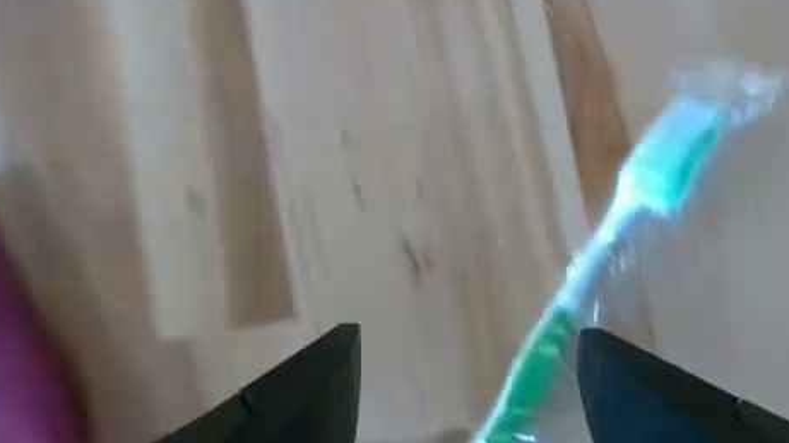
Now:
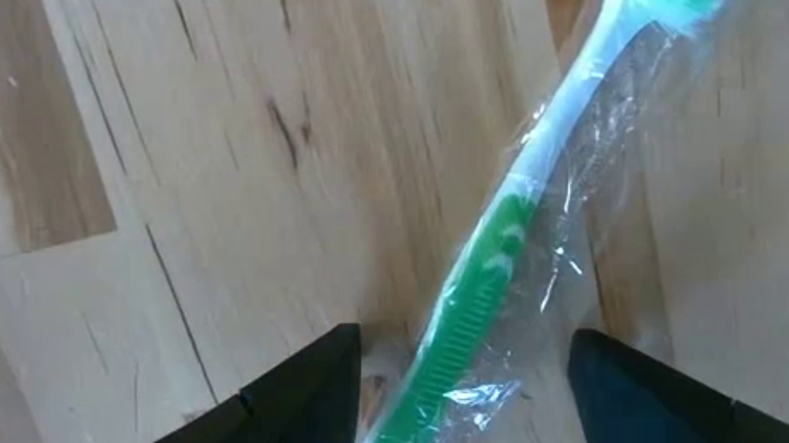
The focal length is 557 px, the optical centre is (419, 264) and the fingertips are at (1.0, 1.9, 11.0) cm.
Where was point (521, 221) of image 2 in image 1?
[566, 324]
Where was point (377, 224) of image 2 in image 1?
[469, 321]
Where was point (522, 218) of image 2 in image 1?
[567, 322]
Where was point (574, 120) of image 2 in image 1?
[599, 265]
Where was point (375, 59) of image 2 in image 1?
[473, 218]
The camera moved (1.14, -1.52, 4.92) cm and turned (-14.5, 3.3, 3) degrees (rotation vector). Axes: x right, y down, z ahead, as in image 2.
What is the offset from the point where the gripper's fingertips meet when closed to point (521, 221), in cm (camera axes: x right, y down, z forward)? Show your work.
Same point in image 1: (566, 324)
Lens distortion: small
Without the rotation = (566, 324) rotated by (14.5, -3.3, -3) degrees = (532, 175)
Parallax in y = 175 - 221 = -46 px
Pixels from centre = 175 - 264 = -89 px
Depth = (focal length * move down - pixels from centre * move ahead) / parallax = (557 * (-1.52) - (-89) * 4.92) / (-46) = (-846.64 - (-437.88)) / (-46) = -408.76 / (-46) = 8.9 cm
Right of the camera = (x - centre x) * depth / focal length = (521 - 419) * 8.9 / 557 = 1.6 cm
Down from the camera = (y - centre y) * depth / focal length = (221 - 264) * 8.9 / 557 = -0.7 cm
Offset = (right, down, depth) - fingertips = (1.6, -0.7, 8.9) - (1.0, 1.9, 11.0) = (0.6, -2.6, -2.1) cm
Would closing now pinch that exact spot? no
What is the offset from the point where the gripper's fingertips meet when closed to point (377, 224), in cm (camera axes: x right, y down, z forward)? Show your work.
Same point in image 1: (469, 321)
Lens distortion: small
Without the rotation = (469, 321) rotated by (14.5, -3.3, -3) degrees = (436, 177)
Parallax in x = 436 - 377 = 59 px
Pixels from centre = 436 - 419 = 17 px
Depth = (focal length * move right - pixels from centre * move ahead) / parallax = (557 * 1.14 - 17 * 4.92) / 59 = (634.98 - 83.64) / 59 = 551.34 / 59 = 9.3 cm
Right of the camera = (x - centre x) * depth / focal length = (377 - 419) * 9.3 / 557 = -0.7 cm
Down from the camera = (y - centre y) * depth / focal length = (224 - 264) * 9.3 / 557 = -0.7 cm
Offset = (right, down, depth) - fingertips = (-0.7, -0.7, 9.3) - (1.0, 1.9, 11.0) = (-1.7, -2.6, -1.7) cm
Would closing now pinch that exact spot? no
